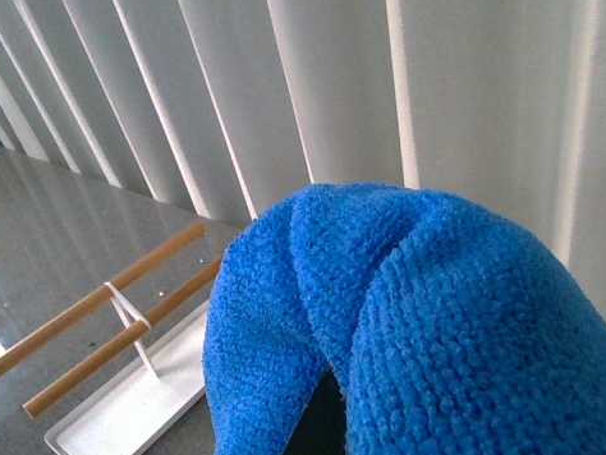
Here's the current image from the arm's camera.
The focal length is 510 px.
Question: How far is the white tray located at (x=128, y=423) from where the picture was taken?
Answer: 52.0 cm

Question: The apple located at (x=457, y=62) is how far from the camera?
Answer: There isn't an apple in this view.

